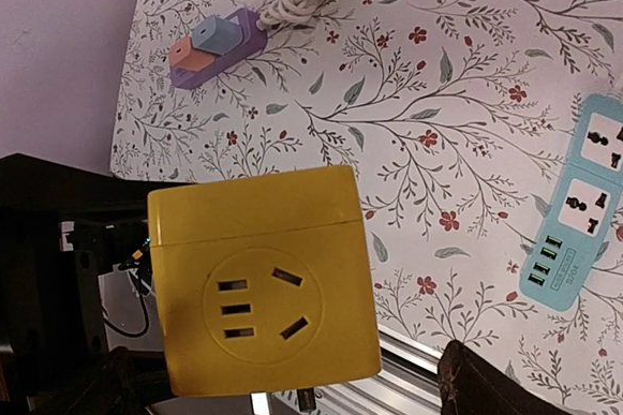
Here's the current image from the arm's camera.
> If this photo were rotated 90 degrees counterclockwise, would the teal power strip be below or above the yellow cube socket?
Above.
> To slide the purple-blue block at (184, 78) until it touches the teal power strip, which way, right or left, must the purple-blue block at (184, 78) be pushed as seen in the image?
Right.
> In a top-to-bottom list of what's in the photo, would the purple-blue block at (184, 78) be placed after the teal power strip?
No.
